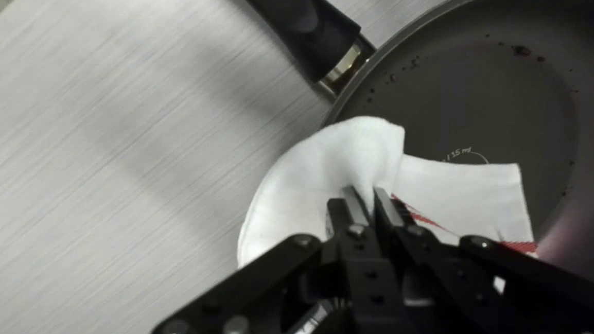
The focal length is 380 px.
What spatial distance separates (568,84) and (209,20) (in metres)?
0.293

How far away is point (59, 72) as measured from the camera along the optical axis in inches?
10.03

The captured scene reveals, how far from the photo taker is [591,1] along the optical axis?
240 mm

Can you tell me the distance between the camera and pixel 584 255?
37.6 cm

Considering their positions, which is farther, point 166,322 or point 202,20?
point 202,20

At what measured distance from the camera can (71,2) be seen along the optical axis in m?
0.241

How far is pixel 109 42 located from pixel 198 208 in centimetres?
13.7

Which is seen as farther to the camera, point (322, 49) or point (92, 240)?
point (92, 240)

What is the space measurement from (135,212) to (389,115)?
0.217 meters

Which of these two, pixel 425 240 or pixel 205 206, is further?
pixel 205 206

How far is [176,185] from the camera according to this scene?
0.298m

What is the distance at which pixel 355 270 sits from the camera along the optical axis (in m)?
0.101

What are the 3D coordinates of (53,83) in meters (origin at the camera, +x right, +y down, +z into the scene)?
(-0.166, -0.057, 0.256)

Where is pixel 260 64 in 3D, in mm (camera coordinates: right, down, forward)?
(-27, -75, 277)

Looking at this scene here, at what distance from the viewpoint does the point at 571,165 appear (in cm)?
35.3

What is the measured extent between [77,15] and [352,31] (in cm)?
17.8

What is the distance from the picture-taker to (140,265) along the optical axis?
0.316m
